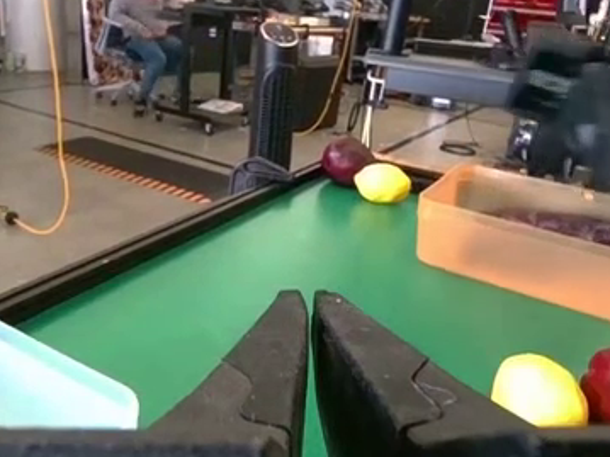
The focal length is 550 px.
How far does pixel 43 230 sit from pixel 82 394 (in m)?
2.552

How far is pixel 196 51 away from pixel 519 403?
4.635m

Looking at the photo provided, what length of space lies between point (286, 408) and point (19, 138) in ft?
14.341

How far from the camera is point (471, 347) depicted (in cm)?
43.5

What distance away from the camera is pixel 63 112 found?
15.202 feet

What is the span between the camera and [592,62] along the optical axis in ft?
1.187

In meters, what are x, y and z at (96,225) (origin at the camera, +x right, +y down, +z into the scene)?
(-1.040, -0.017, 2.656)

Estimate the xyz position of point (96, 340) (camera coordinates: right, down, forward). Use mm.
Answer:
(-149, 80, 383)

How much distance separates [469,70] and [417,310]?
0.741 m

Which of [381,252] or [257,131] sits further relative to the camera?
[257,131]

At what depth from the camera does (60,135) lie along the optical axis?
3870 mm

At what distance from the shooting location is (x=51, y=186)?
3.085 meters

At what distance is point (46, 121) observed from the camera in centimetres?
428.9

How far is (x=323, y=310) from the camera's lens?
9.6 cm

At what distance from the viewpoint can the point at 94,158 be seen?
3.570m

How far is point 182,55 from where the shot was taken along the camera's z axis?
14.425 feet

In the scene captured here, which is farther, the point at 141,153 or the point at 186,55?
the point at 186,55

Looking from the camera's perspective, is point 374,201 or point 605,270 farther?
point 374,201

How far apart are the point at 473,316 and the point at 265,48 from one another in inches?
54.33

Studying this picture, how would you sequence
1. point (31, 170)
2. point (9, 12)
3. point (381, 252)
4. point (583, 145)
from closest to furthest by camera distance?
point (583, 145) < point (381, 252) < point (31, 170) < point (9, 12)

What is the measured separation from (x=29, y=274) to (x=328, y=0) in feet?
13.321

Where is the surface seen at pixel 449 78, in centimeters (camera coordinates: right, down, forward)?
(27.7, -29.0, 108.5)

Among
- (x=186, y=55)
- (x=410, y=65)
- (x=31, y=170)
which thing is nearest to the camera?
(x=410, y=65)
